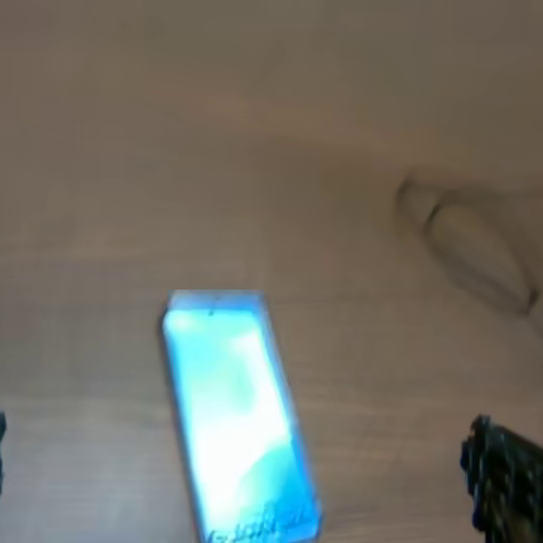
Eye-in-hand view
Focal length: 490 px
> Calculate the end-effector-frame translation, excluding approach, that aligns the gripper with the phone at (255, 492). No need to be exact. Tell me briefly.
Translate 0 inches to the right and 6 inches down.
